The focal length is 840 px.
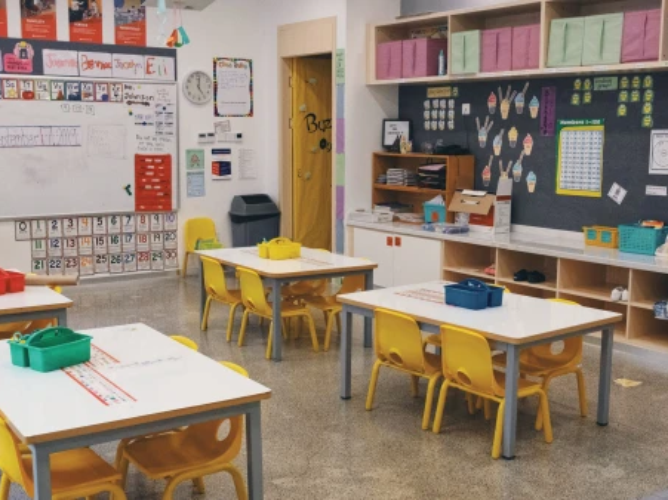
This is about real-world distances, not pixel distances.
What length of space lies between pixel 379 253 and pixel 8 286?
3.90 m

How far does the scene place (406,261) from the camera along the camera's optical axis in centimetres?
768

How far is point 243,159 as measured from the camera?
953cm

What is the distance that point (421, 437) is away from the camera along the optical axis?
4.40 m

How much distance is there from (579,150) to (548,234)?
31.0 inches

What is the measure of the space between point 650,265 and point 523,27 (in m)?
2.25

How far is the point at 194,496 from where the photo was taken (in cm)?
372

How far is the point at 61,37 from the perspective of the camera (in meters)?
8.20

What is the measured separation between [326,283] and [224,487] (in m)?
2.99

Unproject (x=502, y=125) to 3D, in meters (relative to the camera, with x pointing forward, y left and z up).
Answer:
(7.49, -1.52, 1.12)

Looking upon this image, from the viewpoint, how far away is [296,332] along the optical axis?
6.66 m

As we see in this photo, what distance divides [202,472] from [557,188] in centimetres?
482

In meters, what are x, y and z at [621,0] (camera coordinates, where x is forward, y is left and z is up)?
(6.39, -2.21, 1.92)

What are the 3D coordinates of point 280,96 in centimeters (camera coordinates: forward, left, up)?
(929, 59, 169)

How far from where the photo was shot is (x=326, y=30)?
27.6 feet

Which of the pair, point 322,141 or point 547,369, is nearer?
point 547,369

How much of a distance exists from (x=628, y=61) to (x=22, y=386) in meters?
4.71

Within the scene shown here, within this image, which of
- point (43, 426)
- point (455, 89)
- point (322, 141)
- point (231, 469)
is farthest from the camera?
point (322, 141)

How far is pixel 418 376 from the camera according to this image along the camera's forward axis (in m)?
4.82

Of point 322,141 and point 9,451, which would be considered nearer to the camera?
point 9,451

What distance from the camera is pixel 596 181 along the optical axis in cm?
675

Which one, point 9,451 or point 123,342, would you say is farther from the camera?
point 123,342

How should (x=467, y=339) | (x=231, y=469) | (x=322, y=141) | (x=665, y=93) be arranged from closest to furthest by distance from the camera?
(x=231, y=469) → (x=467, y=339) → (x=665, y=93) → (x=322, y=141)
